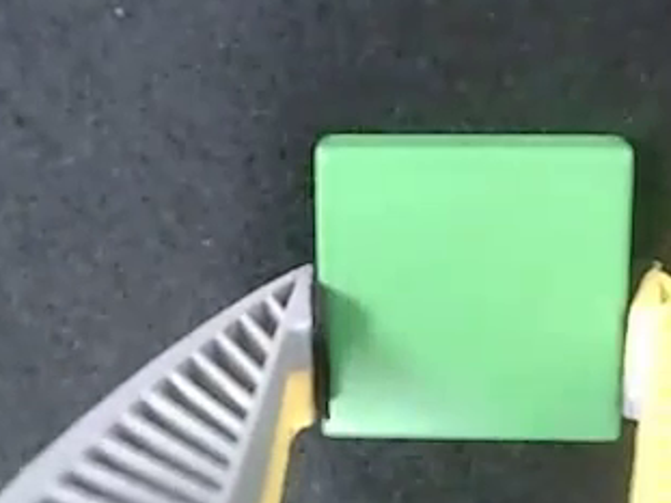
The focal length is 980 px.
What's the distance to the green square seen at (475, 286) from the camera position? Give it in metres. About 0.108 m.
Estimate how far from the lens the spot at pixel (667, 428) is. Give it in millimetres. About 95 mm.
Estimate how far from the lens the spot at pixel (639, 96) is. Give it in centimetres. About 9.9 cm.
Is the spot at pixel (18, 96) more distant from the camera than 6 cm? Yes.
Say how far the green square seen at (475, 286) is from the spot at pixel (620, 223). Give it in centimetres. About 1.7 cm.
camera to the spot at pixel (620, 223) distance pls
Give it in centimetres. About 10.4 cm.
